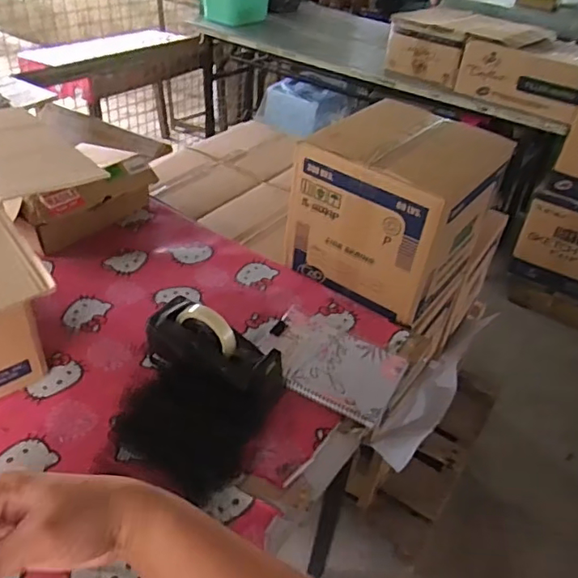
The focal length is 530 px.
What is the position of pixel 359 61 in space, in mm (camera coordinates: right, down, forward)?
(312, -1000, 2351)

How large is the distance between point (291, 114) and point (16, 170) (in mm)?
1831

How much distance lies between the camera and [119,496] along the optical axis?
1.154ft

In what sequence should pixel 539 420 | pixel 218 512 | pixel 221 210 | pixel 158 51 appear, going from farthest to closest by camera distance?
pixel 158 51, pixel 539 420, pixel 221 210, pixel 218 512

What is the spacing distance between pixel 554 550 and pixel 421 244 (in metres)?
0.99

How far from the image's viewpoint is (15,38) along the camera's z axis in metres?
1.98

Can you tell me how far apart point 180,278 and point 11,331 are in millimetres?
342

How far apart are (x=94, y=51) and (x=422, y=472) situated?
2.04 m

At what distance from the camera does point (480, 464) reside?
150.8 centimetres

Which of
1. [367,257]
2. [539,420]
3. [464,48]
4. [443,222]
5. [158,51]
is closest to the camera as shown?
[443,222]

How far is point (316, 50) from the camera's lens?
247.0 centimetres

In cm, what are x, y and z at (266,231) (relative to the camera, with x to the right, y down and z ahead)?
(-4.9, -12.6, 117.5)

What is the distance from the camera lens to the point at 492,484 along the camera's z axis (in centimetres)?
147.7

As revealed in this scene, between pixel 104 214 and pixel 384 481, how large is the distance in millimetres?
943

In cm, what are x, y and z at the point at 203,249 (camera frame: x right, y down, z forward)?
(-16.9, -7.8, 105.5)

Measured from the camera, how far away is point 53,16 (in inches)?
79.44

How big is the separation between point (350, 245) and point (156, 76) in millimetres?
1941

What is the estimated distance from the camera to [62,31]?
206.5 centimetres

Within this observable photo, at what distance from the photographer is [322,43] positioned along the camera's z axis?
8.072 ft

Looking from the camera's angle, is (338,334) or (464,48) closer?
(338,334)

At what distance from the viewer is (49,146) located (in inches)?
28.90

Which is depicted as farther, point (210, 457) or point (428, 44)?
point (428, 44)

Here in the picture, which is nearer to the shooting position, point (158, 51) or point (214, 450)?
point (214, 450)
